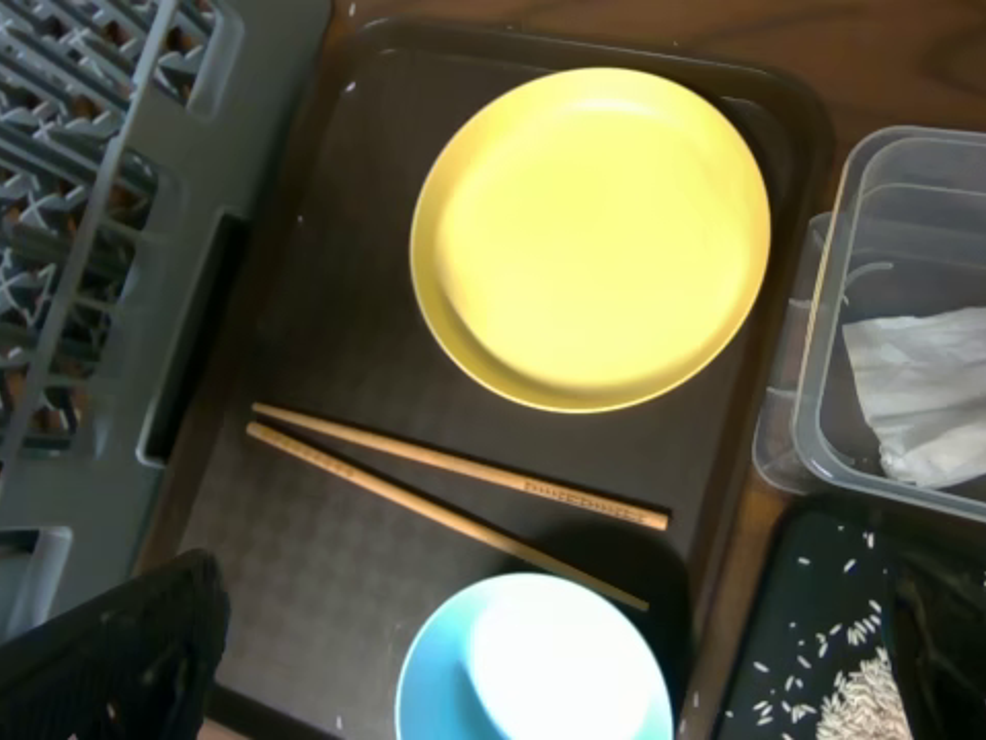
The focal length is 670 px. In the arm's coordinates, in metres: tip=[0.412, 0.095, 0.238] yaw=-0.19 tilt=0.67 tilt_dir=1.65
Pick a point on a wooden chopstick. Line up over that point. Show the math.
Wooden chopstick: at (627, 512)
Where the gripper would land: (651, 540)
Gap right in the image ≈ -0.012 m
Gap up in the image ≈ 0.013 m
Image right, in the arm's axes = (cos(yaw), sin(yaw)) = (cos(-0.19), sin(-0.19)) = (0.982, -0.189)
Image up, in the arm's axes = (-sin(yaw), cos(yaw)) = (0.189, 0.982)
Move = gap right * image right + gap up * image up = -0.012 * (0.982, -0.189) + 0.013 * (0.189, 0.982) = (-0.009, 0.015) m
New position = tip + move = (0.412, 0.095) + (-0.009, 0.015) = (0.403, 0.110) m
Distance to move = sqrt((-0.009)^2 + 0.015^2) = 0.017 m
Already lined up (within 0.02 m)? 0.017 < 0.02, so yes
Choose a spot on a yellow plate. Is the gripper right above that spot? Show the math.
Yellow plate: at (590, 229)
Where the gripper would land: (651, 540)
Gap right in the image ≈ -0.028 m
Gap up in the image ≈ 0.164 m
Image right, in the arm's axes = (cos(yaw), sin(yaw)) = (cos(-0.19), sin(-0.19)) = (0.982, -0.189)
Image up, in the arm's axes = (-sin(yaw), cos(yaw)) = (0.189, 0.982)
Move = gap right * image right + gap up * image up = -0.028 * (0.982, -0.189) + 0.164 * (0.189, 0.982) = (0.004, 0.166) m
New position = tip + move = (0.412, 0.095) + (0.004, 0.166) = (0.416, 0.261) m
Distance to move = sqrt(0.004^2 + 0.166^2) = 0.166 m
Lined up (within 0.02 m)? 0.166 >= 0.02, so no
